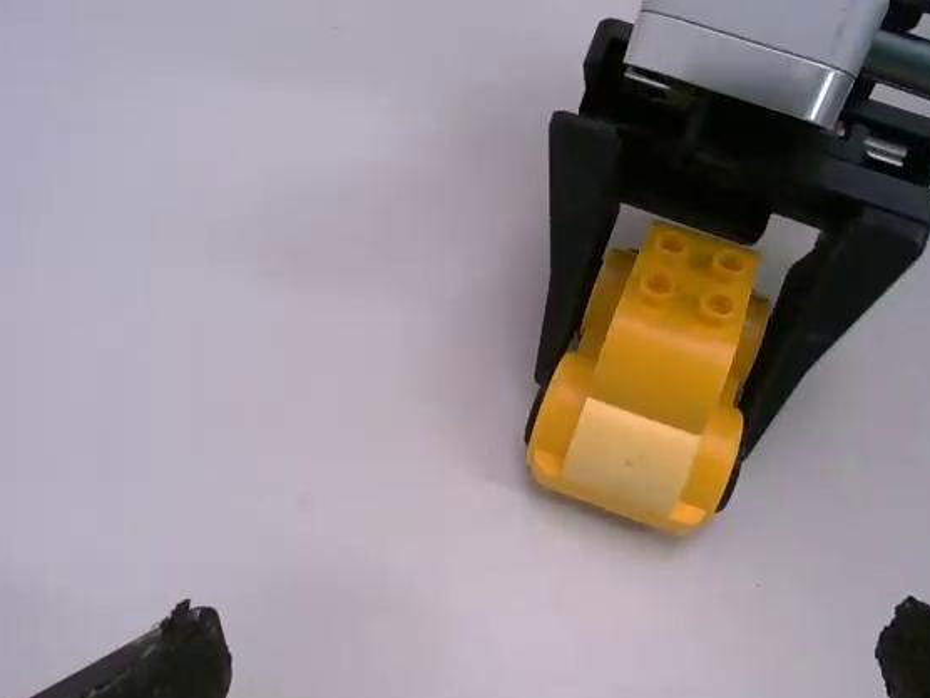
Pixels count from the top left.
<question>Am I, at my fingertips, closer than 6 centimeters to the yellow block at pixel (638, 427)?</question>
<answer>Nope</answer>
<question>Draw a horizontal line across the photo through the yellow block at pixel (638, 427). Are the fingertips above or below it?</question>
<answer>Below</answer>
